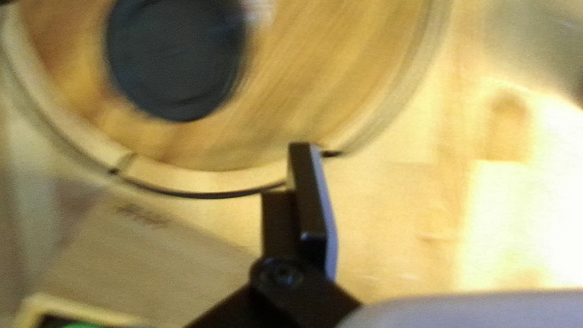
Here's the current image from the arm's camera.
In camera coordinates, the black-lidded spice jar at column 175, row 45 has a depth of 198 mm.
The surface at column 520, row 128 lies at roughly 374 mm from the camera.
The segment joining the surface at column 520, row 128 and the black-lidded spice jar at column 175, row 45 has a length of 253 mm.
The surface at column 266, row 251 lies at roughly 120 mm from the camera.
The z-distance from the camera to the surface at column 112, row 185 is 394 mm.
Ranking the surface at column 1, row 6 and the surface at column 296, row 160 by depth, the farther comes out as the surface at column 1, row 6.
